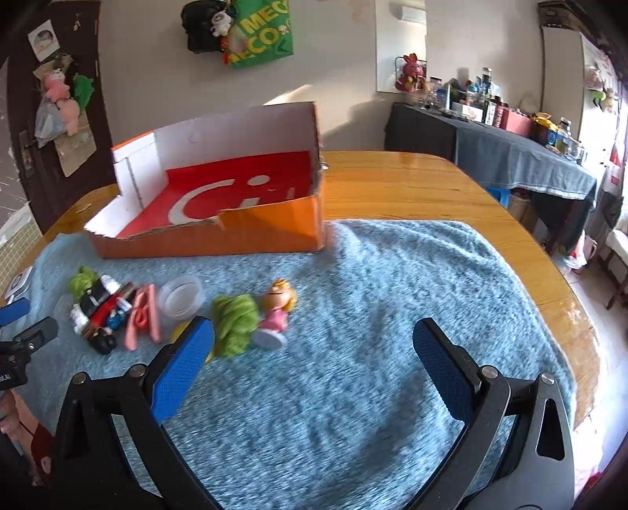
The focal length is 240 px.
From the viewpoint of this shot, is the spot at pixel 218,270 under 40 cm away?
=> yes
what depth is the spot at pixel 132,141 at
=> 25.6 cm
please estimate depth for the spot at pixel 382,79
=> 104.1 cm
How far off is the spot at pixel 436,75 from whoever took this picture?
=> 95.8 cm
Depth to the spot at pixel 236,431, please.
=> 10.0 cm
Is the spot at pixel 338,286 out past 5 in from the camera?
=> yes
